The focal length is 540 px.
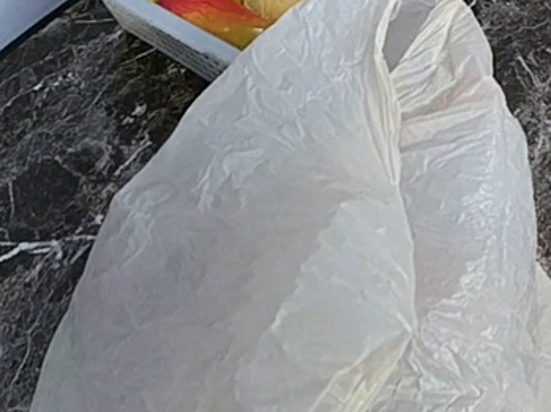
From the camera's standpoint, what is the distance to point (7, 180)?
42.3 cm

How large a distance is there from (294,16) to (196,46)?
15.0 centimetres

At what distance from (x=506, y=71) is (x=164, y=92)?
1.087 feet

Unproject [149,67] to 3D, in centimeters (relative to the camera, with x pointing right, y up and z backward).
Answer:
(-11.6, 13.0, -48.4)

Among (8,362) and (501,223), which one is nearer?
(501,223)

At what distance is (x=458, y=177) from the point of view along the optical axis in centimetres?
18.7

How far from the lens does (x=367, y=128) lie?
185 mm

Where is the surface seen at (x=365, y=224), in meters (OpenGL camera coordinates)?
(0.026, -0.005, -0.155)

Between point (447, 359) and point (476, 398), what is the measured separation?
0.066 feet

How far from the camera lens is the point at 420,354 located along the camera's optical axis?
0.563 ft

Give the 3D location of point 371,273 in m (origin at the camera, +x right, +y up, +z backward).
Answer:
(0.026, -0.018, -0.146)

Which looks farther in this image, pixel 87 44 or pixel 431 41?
pixel 87 44

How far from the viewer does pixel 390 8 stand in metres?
0.200

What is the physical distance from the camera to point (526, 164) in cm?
20.2

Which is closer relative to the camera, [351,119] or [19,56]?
[351,119]

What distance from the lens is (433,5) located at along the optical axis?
20.9 cm

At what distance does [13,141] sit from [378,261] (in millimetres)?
400

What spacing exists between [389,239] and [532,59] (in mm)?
463

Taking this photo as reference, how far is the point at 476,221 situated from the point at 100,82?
1.288ft

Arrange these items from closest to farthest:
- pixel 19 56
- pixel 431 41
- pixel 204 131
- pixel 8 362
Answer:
1. pixel 431 41
2. pixel 204 131
3. pixel 8 362
4. pixel 19 56

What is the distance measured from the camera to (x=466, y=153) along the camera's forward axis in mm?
190

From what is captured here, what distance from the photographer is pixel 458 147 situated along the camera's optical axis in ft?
0.628

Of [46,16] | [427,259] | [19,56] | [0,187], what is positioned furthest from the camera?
[46,16]
